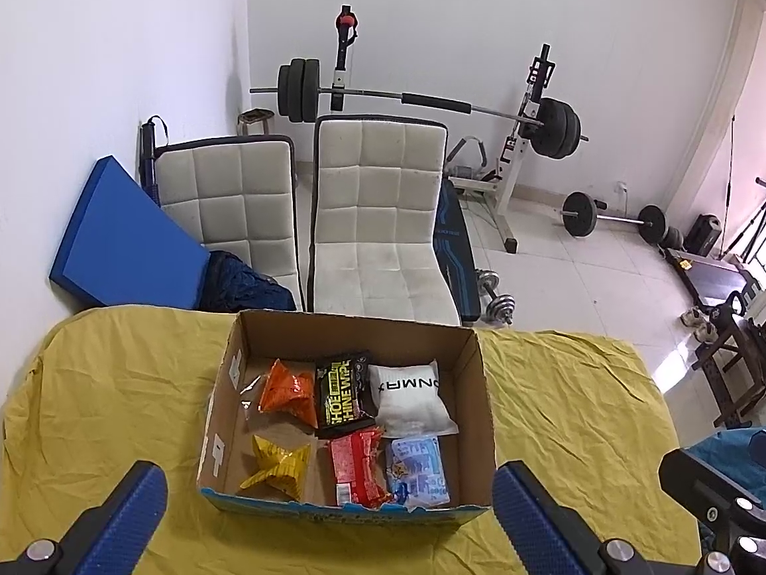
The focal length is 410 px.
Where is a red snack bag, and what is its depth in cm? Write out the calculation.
Pixel: (289, 392)
Endpoints: (264, 384), (313, 399)
Size in the image = sqrt((313 - 264)^2 + (399 - 384)^2) = 51 px
Actual size: about 7.2 cm
Distance = focal length * actual size / size in the image = 410 * 7.2 / 51 = 57.9 cm
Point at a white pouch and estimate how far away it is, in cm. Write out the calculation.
Pixel: (410, 404)
Endpoints: (411, 366), (415, 435)
Size in the image = sqrt((415 - 411)^2 + (435 - 366)^2) = 69 px
Actual size: about 9.7 cm
Distance = focal length * actual size / size in the image = 410 * 9.7 / 69 = 57.6 cm
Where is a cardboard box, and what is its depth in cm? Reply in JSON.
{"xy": [263, 335], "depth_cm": 59.2}
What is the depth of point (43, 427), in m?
0.507
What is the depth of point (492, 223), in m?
2.186
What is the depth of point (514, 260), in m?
1.989
